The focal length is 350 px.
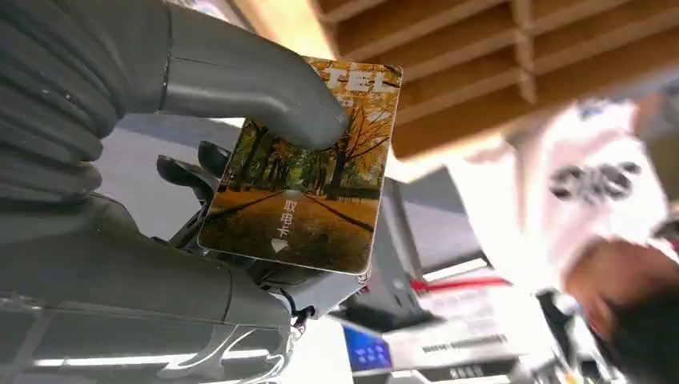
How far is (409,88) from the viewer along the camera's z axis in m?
0.238

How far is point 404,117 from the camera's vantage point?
0.242 m

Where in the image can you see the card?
(308, 172)
